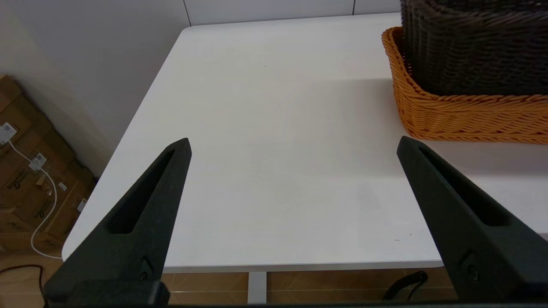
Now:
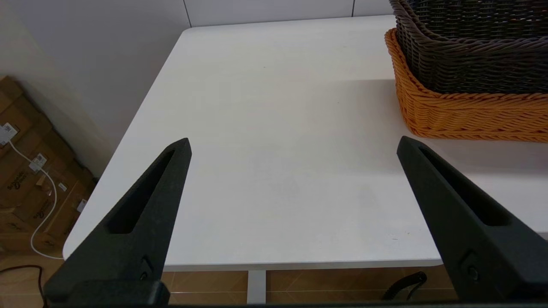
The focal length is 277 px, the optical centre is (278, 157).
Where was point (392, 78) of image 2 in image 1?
[390, 78]
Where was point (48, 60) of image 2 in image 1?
[47, 59]
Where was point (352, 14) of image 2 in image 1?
[352, 12]
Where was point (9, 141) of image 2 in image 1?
[9, 141]
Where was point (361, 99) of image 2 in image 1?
[362, 99]
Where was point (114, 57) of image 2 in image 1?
[114, 56]
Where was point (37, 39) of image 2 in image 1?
[36, 38]
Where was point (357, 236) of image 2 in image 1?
[358, 237]
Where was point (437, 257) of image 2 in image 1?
[438, 258]
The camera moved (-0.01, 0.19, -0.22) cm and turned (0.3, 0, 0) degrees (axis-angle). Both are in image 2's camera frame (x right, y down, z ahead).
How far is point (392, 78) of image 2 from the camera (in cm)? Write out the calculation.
Same point in image 1: (390, 78)
Lens distortion: small
Corrected for the turn = (390, 78) rotated by (-0.3, 0, 0) degrees = (390, 80)
Parallax in x = 390 - 392 = -2 px, too small to triangulate
Depth ~ 49.9 cm
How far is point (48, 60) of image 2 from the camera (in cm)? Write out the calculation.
Same point in image 1: (47, 59)
Lens distortion: small
Corrected for the turn = (47, 59) rotated by (-0.3, 0, 0) degrees = (47, 61)
Parallax in x = 47 - 48 = -1 px, too small to triangulate
Depth ~ 80.9 cm
